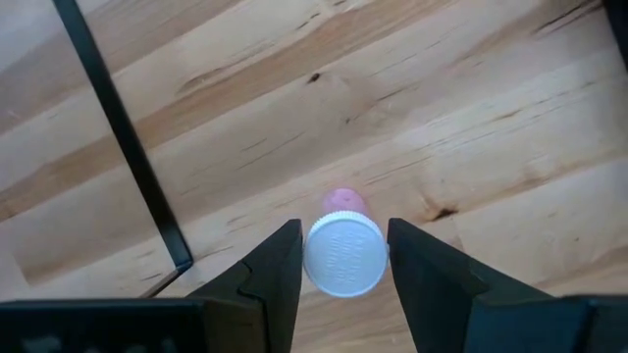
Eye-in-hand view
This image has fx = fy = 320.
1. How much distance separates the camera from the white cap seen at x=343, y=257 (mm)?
99 millimetres.
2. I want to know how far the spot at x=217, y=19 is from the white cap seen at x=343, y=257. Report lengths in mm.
136 millimetres.
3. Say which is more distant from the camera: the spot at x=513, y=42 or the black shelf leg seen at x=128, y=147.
The black shelf leg seen at x=128, y=147.
